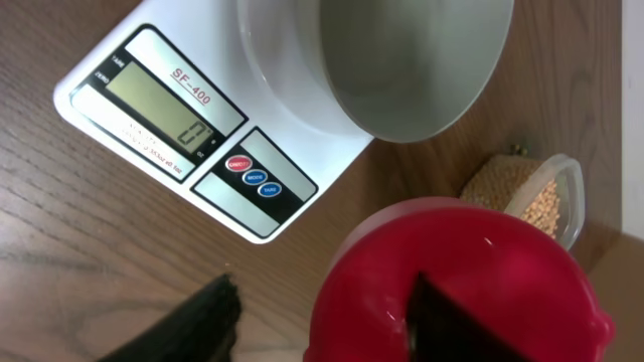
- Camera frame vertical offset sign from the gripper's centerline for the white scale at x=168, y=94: up
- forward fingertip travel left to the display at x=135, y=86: 92 millimetres
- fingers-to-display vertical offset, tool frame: up 44 millimetres
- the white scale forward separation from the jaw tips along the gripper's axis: 98 millimetres
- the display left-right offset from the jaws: left 92 millimetres
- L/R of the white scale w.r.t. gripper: left
